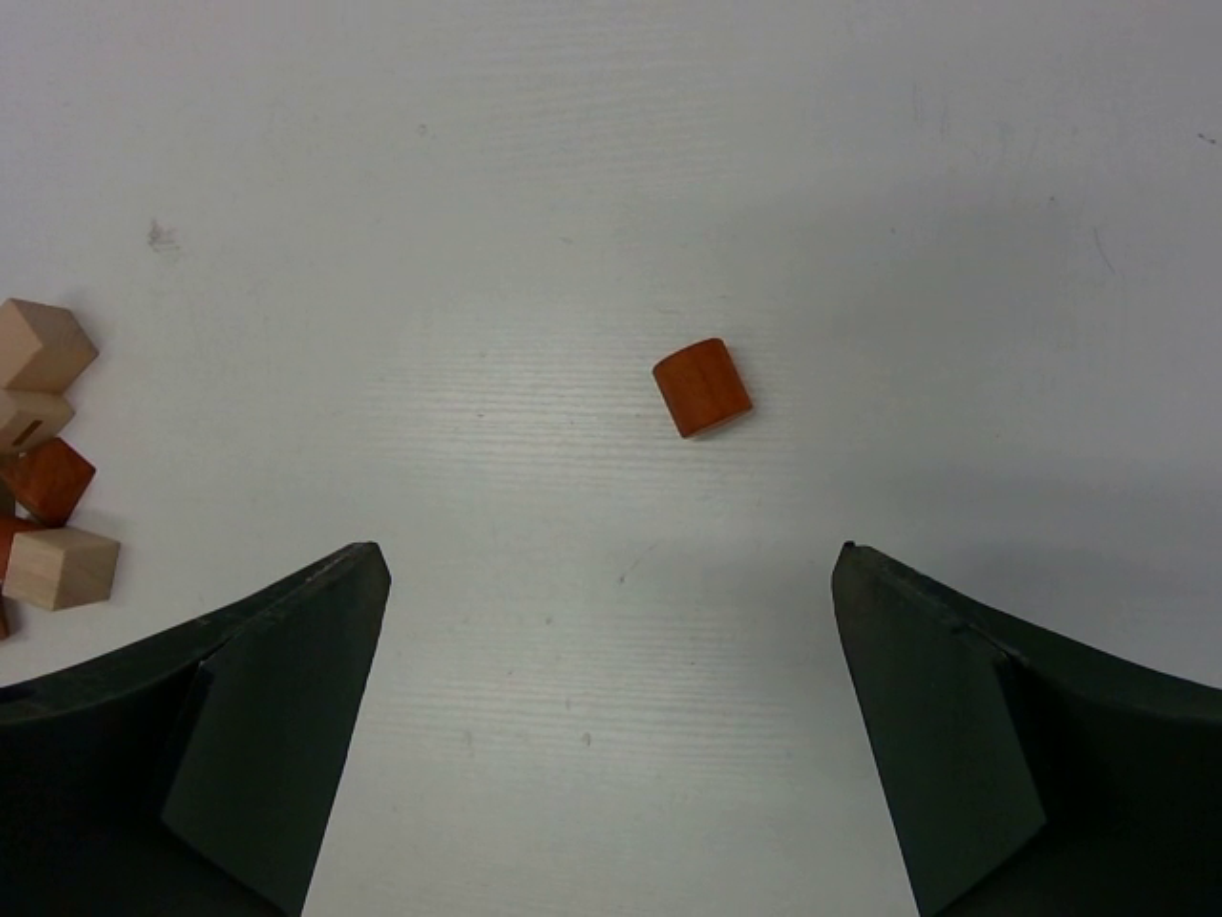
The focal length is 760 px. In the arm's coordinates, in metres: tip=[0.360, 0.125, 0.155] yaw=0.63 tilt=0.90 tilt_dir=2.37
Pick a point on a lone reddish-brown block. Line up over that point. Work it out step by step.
Lone reddish-brown block: pixel (701, 386)
Where the gripper would land: (690, 516)
Offset right in the image ≈ 0.008 m
Offset up in the image ≈ 0.049 m
Image right, in the arm's axes = (cos(yaw), sin(yaw)) = (cos(0.63), sin(0.63)) = (0.808, 0.589)
Image up, in the arm's axes = (-sin(yaw), cos(yaw)) = (-0.589, 0.808)
Move = offset right · image right + offset up · image up = 0.008 · (0.808, 0.589) + 0.049 · (-0.589, 0.808) = (-0.022, 0.044) m
Goal = tip + move = (0.360, 0.125) + (-0.022, 0.044) = (0.338, 0.169) m
Distance to move = √((-0.022)² + 0.044²) = 0.049 m
Lined up before the move (within 0.02 m)? 0.049 ≥ 0.02, so no
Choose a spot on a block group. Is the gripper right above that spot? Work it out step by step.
Block group: pixel (48, 478)
Where the gripper would land: (690, 516)
Offset right in the image ≈ -0.301 m
Offset up in the image ≈ 0.017 m
Image right, in the arm's axes = (cos(yaw), sin(yaw)) = (cos(0.63), sin(0.63)) = (0.808, 0.589)
Image up, in the arm's axes = (-sin(yaw), cos(yaw)) = (-0.589, 0.808)
Move = offset right · image right + offset up · image up = -0.301 · (0.808, 0.589) + 0.017 · (-0.589, 0.808) = (-0.253, -0.164) m
Goal = tip + move = (0.360, 0.125) + (-0.253, -0.164) = (0.107, -0.039) m
Distance to move = √((-0.253)² + (-0.164)²) = 0.302 m
Lined up (within 0.02 m)? 0.302 ≥ 0.02, so no
